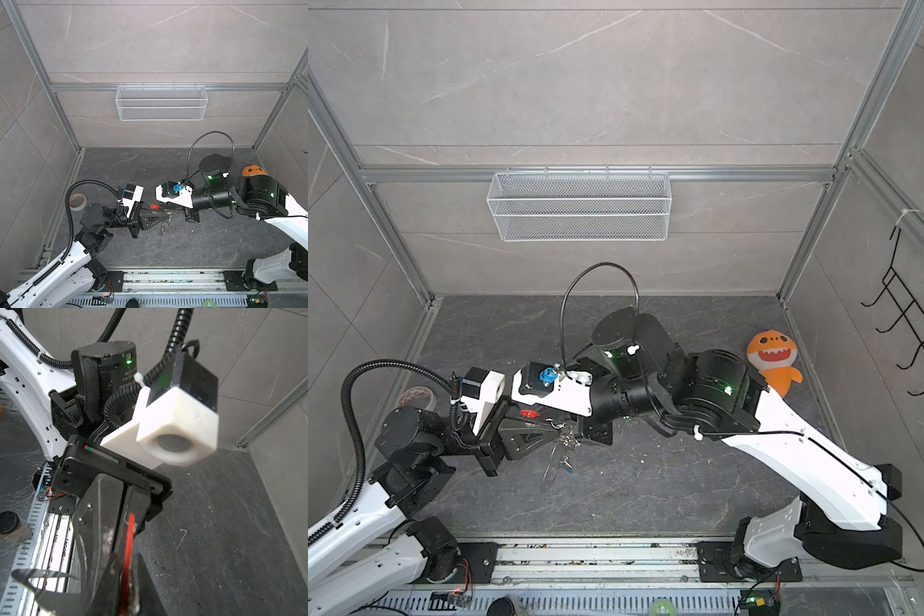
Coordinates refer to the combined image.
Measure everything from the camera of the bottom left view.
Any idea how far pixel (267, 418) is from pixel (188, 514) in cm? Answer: 53.8 cm
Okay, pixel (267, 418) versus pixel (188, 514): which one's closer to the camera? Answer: pixel (188, 514)
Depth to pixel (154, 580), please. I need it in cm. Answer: 46.1 cm
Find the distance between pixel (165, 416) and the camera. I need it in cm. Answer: 8.0 cm
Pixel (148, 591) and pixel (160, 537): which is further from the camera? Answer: pixel (160, 537)
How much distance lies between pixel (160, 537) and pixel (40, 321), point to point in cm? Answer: 68.0 cm
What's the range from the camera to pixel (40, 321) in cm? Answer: 44.3 cm
